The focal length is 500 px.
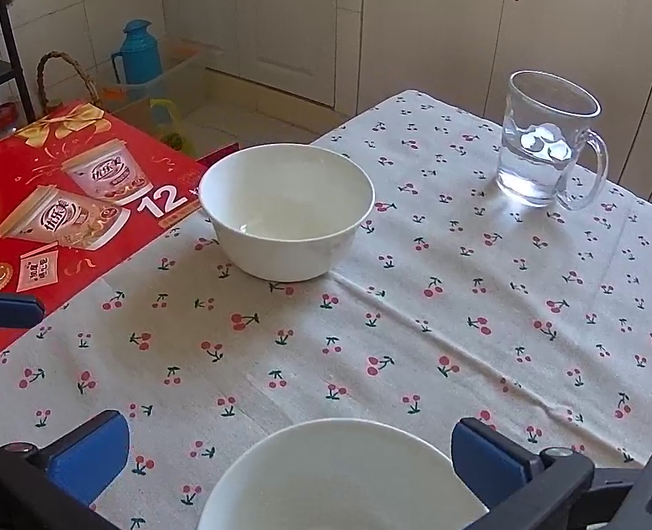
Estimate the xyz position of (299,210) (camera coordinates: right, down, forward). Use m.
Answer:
(-0.019, -0.039, 0.366)

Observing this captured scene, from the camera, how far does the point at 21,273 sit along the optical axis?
0.369 meters

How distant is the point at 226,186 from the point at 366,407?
0.173 meters

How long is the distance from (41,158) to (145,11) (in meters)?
1.400

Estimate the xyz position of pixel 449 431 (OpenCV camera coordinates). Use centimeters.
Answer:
(6.8, 8.9, 26.1)

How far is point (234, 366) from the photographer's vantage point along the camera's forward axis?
0.940 ft

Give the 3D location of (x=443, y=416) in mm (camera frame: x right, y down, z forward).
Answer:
(66, 82, 268)

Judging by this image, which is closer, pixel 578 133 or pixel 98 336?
pixel 98 336

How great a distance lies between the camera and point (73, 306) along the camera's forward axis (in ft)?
1.026

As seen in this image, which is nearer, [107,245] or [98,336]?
[98,336]

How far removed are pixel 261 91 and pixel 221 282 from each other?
141.1 centimetres

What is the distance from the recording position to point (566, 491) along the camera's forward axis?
7.3 cm

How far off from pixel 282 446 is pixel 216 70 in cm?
173.0

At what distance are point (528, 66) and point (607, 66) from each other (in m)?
0.188

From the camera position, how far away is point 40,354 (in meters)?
0.282

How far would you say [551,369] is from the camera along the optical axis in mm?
294

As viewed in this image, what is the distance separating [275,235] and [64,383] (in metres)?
0.180

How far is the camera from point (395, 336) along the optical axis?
30.7 centimetres

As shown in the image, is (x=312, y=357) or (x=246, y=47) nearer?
(x=312, y=357)

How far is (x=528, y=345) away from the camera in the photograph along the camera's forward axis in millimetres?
306

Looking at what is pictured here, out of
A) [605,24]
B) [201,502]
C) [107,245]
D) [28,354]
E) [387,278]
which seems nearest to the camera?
[201,502]

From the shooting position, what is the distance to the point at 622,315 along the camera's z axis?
0.329 meters

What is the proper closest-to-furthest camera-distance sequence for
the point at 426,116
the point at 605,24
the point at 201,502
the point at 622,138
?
1. the point at 201,502
2. the point at 426,116
3. the point at 605,24
4. the point at 622,138
